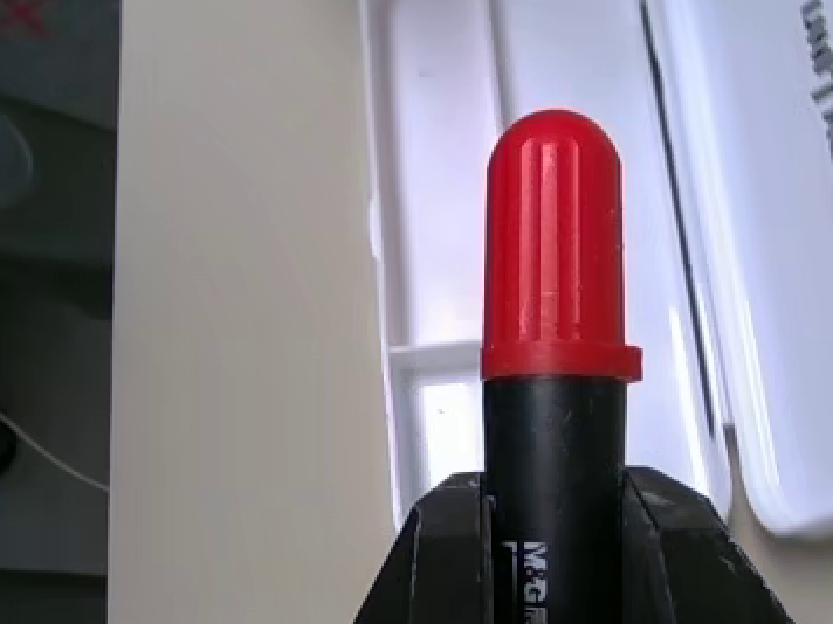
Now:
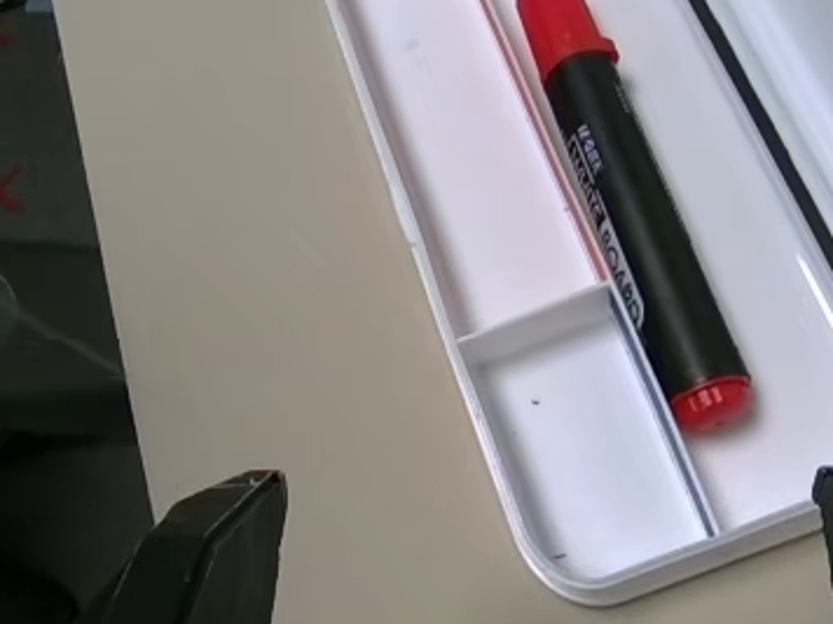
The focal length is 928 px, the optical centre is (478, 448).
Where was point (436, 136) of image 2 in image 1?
[423, 163]
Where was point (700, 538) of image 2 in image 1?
hidden
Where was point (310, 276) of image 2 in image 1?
[288, 255]
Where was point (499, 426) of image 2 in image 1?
[407, 425]
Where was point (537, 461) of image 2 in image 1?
[429, 461]
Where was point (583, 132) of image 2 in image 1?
hidden
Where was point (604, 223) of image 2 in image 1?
hidden
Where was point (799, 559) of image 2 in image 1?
hidden
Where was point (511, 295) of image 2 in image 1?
[446, 319]
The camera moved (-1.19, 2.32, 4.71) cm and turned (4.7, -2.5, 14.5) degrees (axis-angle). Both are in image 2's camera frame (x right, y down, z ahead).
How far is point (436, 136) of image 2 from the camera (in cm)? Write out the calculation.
Same point in image 1: (423, 163)
Lens distortion: small
Without the rotation = (423, 163) rotated by (-4.7, 2.5, -14.5) degrees = (405, 262)
Shift in y = 262 − 136 = 126 px
Pixels from centre = 262 − 448 = -186 px
Depth = (focal length × move down − pixels from centre × move ahead) ÷ shift = (928 × 2.32 − (-186) × 4.71) ÷ 126 = (2152.96 − (-876.06)) ÷ 126 = 3029.02 ÷ 126 = 24.0 cm
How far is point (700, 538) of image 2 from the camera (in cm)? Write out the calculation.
Same point in image 1: hidden, so can't triangulate
Estimated depth ≈ 19.6 cm
